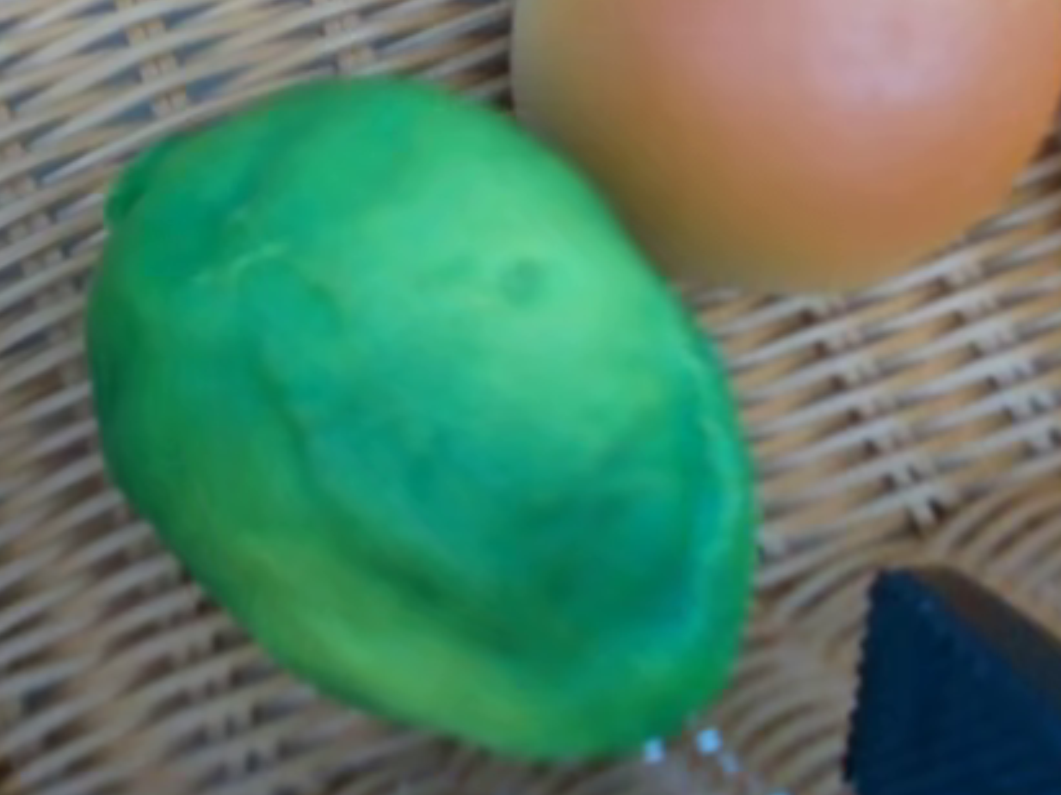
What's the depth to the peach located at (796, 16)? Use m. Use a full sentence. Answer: The camera sees the peach located at (796, 16) at a depth of 0.172 metres.
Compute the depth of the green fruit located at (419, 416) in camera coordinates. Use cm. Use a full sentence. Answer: The green fruit located at (419, 416) lies at roughly 14.3 centimetres from the camera.
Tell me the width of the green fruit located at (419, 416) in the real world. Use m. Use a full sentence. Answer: To fit around the green fruit located at (419, 416), the fingers should spread 0.054 metres.
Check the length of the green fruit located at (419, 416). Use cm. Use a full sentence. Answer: The physical length of the green fruit located at (419, 416) comes to roughly 7.8 centimetres.
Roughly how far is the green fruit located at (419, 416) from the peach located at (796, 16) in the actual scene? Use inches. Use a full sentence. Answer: The distance separating the green fruit located at (419, 416) and the peach located at (796, 16) is roughly 2.6 inches.
